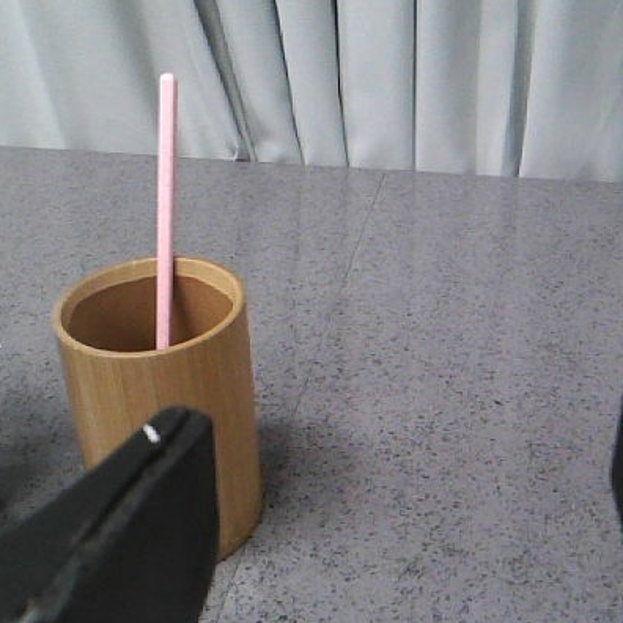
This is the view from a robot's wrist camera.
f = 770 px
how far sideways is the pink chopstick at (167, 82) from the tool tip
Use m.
0.114 left
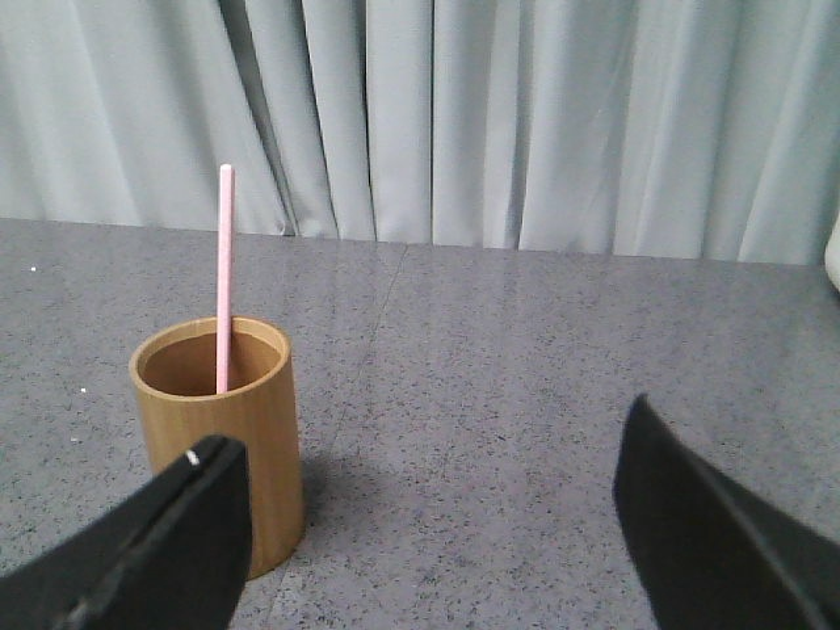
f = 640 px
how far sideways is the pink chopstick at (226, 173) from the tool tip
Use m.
0.114 left
